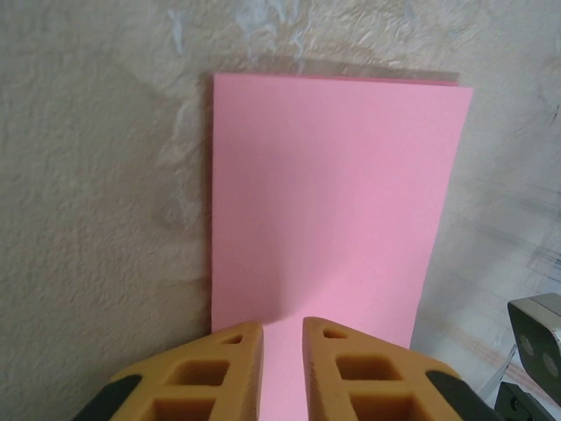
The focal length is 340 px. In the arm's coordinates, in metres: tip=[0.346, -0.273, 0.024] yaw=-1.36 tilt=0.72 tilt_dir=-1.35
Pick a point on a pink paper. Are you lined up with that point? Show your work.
Pink paper: at (331, 168)
Where the gripper would land, going straight down: (268, 323)
Error right in the picture: about 0.019 m
Error up in the picture: about 0.043 m
Picture right, in the arm's axes = (cos(yaw), sin(yaw)) = (cos(-1.36), sin(-1.36)) = (0.209, -0.978)
Picture up, in the arm's axes = (-sin(yaw), cos(yaw)) = (0.978, 0.209)
Move = error right * picture right + error up * picture up = 0.019 * (0.209, -0.978) + 0.043 * (0.978, 0.209) = (0.046, -0.010) m
Goal = tip + move = (0.346, -0.273) + (0.046, -0.010) = (0.392, -0.283) m
Distance to move = sqrt(0.046^2 + (-0.010)^2) = 0.047 m
Lined up (within 0.02 m)? 0.047 >= 0.02, so no
